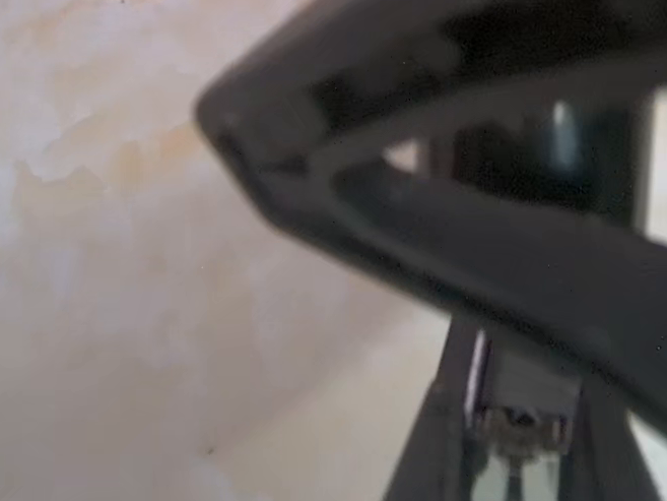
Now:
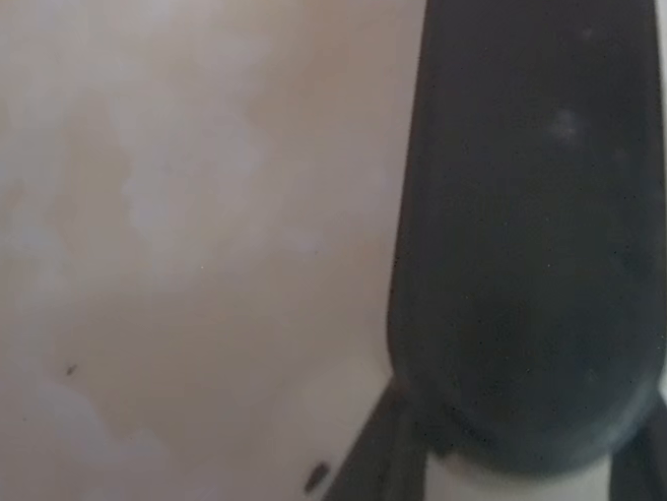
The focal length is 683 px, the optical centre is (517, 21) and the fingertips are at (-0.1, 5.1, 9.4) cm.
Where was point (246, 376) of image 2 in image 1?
[334, 454]
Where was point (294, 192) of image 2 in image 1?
[369, 316]
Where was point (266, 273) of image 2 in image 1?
[349, 376]
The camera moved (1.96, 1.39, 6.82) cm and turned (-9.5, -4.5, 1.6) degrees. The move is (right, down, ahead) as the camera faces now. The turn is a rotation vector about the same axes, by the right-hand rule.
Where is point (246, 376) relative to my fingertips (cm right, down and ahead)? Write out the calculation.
Same point in image 1: (334, 454)
Lens distortion: small
With the camera's turn undone = (334, 454) rotated by (9.5, 4.5, -1.6) degrees = (413, 307)
Shift in x = 413 − 246 = 167 px
Pixels from centre = 413 − 517 = -104 px
Depth = (focal length × move right − pixels from centre × move ahead) / shift = (683 × 1.96 − (-104) × 6.82) / 167 = (1338.68 − (-709.28)) / 167 = 2047.96 / 167 = 12.3 cm
Right of the camera ≈ -4.9 cm
Down from the camera ≈ 6.0 cm
Offset = (right, down, depth) − fingertips = (-4.9, 6.0, 12.3) − (-0.1, 5.1, 9.4) = (-4.8, 0.9, 2.9) cm
Between the fingers? no
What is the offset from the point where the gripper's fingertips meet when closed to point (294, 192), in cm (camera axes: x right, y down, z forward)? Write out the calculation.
Same point in image 1: (369, 316)
Lens distortion: small
With the camera's turn undone = (369, 316) rotated by (9.5, 4.5, -1.6) degrees = (437, 190)
Shift in x = 437 − 294 = 143 px
Pixels from centre = 437 − 517 = -80 px
Depth = (focal length × move right − pixels from centre × move ahead) / shift = (683 × 1.96 − (-80) × 6.82) / 143 = (1338.68 − (-545.6)) / 143 = 1884.28 / 143 = 13.2 cm
Right of the camera ≈ -4.3 cm
Down from the camera ≈ 3.1 cm
Offset = (right, down, depth) − fingertips = (-4.3, 3.1, 13.2) − (-0.1, 5.1, 9.4) = (-4.2, -2.0, 3.8) cm
Between the fingers? no
